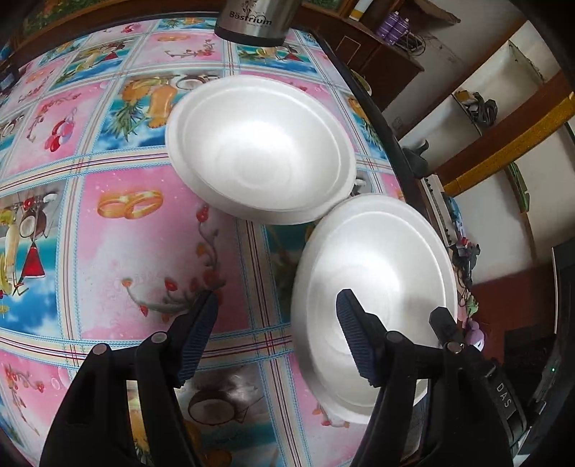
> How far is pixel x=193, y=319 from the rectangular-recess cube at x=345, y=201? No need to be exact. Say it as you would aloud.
Rectangular-recess cube not found
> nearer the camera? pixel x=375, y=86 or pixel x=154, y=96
Pixel x=154, y=96
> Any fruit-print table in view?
Yes
